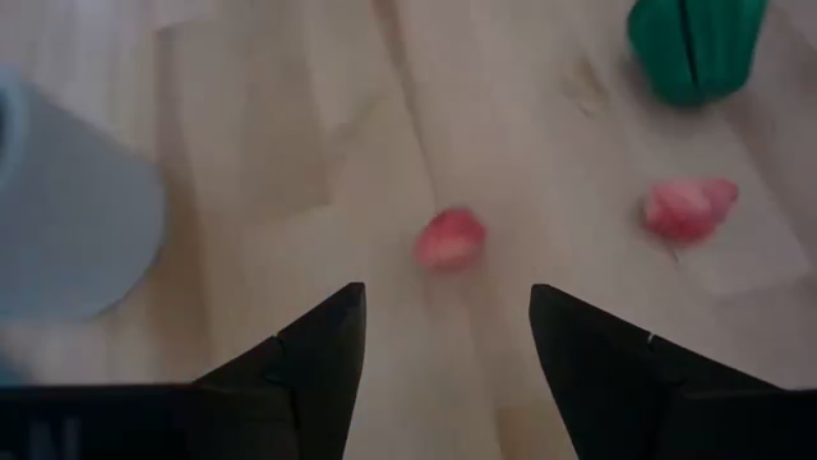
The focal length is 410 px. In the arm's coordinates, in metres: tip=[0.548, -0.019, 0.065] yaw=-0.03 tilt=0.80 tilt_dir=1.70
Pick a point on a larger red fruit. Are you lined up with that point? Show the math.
Larger red fruit: pixel (449, 244)
Where the gripper would land if lowered vertically: (463, 348)
Offset right in the image ≈ -0.002 m
Offset up in the image ≈ 0.036 m
Image right, in the arm's axes = (cos(yaw), sin(yaw)) = (cos(-0.03), sin(-0.03)) = (1.000, -0.030)
Image up, in the arm's axes = (-sin(yaw), cos(yaw)) = (0.030, 1.000)
Move = offset right × image right + offset up × image up = -0.002 × (1.000, -0.030) + 0.036 × (0.030, 1.000) = (-0.001, 0.036) m
New position = tip + move = (0.548, -0.019) + (-0.001, 0.036) = (0.547, 0.017) m
Distance to move = √((-0.001)² + 0.036²) = 0.036 m
Lined up (within 0.02 m)? 0.036 ≥ 0.02, so no
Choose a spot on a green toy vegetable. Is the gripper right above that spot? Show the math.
Green toy vegetable: pixel (693, 36)
Where the gripper would land if lowered vertically: (463, 348)
Offset right in the image ≈ 0.103 m
Offset up in the image ≈ 0.113 m
Image right, in the arm's axes = (cos(yaw), sin(yaw)) = (cos(-0.03), sin(-0.03)) = (1.000, -0.030)
Image up, in the arm's axes = (-sin(yaw), cos(yaw)) = (0.030, 1.000)
Move = offset right × image right + offset up × image up = 0.103 × (1.000, -0.030) + 0.113 × (0.030, 1.000) = (0.106, 0.110) m
New position = tip + move = (0.548, -0.019) + (0.106, 0.110) = (0.654, 0.091) m
Distance to move = √(0.106² + 0.110²) = 0.153 m
Lined up (within 0.02 m)? 0.153 ≥ 0.02, so no
